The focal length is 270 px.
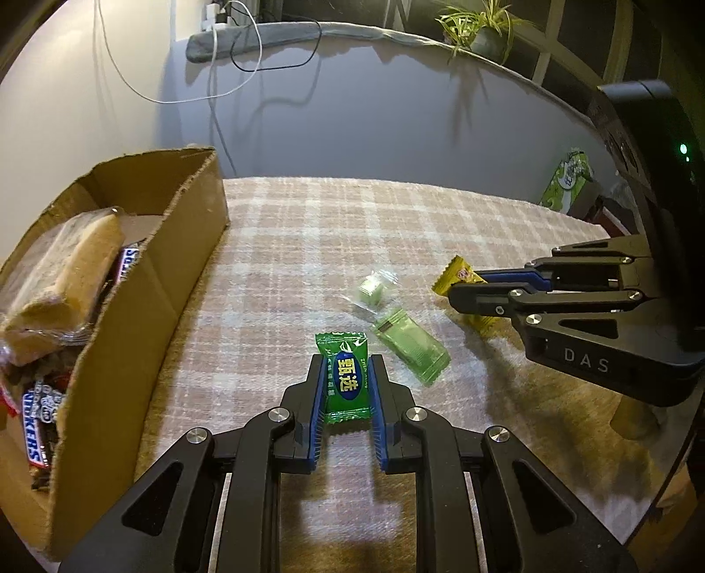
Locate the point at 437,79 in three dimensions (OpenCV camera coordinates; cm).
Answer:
(21.3, -50.8, 46.9)

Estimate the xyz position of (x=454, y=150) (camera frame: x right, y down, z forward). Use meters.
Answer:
(0.295, -0.390, 0.631)

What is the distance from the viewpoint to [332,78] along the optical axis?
0.47 meters

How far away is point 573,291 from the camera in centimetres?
12.0

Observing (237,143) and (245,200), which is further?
(237,143)

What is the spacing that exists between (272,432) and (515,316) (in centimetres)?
10.9

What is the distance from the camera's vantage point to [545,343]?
0.267 ft

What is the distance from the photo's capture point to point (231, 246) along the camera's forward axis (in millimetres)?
183

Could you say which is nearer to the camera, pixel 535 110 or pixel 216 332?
pixel 216 332

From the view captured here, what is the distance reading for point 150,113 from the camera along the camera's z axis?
34.5 cm

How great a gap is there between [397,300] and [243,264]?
0.10 m

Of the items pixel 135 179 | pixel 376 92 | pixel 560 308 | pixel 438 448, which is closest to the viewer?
pixel 438 448

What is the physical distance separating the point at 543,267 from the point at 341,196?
6.95 inches

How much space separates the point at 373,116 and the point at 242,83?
1.053ft

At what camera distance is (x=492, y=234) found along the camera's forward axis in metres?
0.23

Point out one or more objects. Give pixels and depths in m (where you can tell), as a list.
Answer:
- light green packet [410, 348]: 0.146 m
- small clear-wrapped pale green sweet [372, 291]
- cardboard box [146, 287]: 0.099 m
- green carton [569, 181]: 0.602 m
- wrapped bread [66, 282]
- dark green candy [346, 375]: 0.118 m

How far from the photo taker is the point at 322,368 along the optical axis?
0.11 metres

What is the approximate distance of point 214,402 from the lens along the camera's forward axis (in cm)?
11.7
